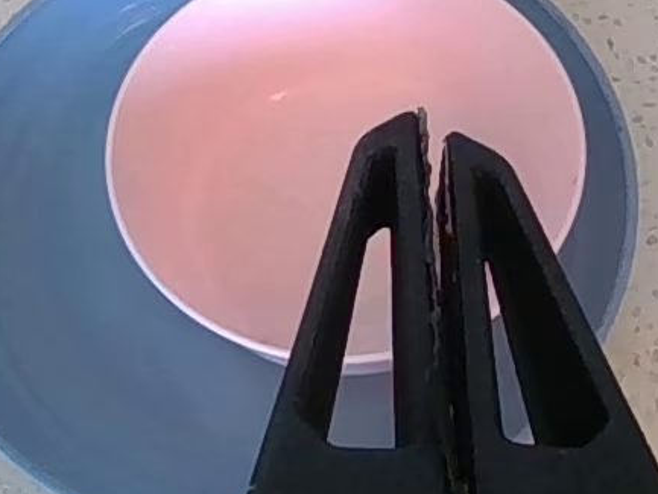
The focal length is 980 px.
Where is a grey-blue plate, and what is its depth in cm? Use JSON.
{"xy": [18, 306], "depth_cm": 27.0}
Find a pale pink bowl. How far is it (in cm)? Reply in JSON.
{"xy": [324, 137], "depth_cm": 28.9}
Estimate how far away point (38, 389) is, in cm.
25.6
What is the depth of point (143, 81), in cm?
25.5
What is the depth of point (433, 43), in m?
0.272
